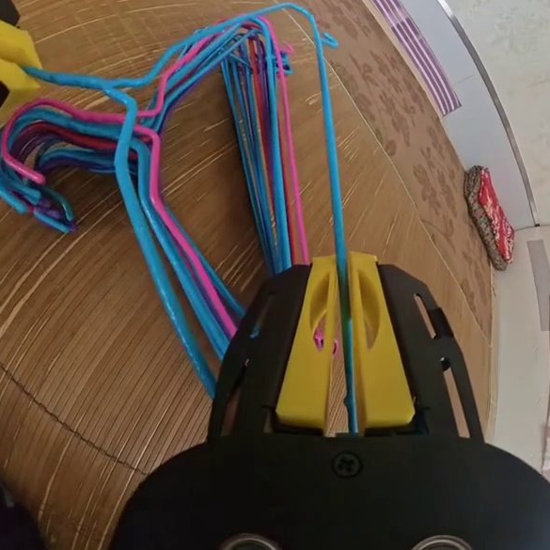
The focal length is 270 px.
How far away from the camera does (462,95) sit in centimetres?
155.3

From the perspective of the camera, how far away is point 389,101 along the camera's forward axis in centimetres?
115.5

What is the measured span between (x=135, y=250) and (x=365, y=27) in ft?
6.393

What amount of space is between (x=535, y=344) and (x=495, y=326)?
13.84 inches

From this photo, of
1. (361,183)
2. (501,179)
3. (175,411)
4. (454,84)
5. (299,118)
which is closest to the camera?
(175,411)

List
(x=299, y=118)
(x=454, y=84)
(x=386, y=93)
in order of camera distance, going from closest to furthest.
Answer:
(x=299, y=118)
(x=386, y=93)
(x=454, y=84)

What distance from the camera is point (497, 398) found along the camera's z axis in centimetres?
120.6

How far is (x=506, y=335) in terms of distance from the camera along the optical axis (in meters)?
1.426

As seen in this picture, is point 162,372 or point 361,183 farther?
point 361,183

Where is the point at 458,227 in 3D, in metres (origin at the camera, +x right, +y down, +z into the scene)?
(1.184, -0.317, 1.424)

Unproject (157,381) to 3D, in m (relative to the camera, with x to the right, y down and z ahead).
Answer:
(-0.198, 0.168, 0.403)

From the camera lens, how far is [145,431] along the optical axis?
371 millimetres

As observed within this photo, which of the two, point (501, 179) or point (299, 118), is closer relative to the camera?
point (299, 118)

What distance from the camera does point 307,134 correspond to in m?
0.694

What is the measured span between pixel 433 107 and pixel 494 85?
1.962 feet

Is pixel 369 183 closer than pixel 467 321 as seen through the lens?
Yes

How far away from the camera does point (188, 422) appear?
415mm

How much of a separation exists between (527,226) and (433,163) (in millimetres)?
1756

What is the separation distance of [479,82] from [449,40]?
1.449 feet

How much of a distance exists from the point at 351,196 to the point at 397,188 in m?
0.361

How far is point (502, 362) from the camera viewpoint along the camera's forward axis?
1.326 meters

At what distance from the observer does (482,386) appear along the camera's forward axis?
3.867 feet

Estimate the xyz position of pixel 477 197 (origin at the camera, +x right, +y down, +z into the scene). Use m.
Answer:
(1.564, -0.619, 1.608)
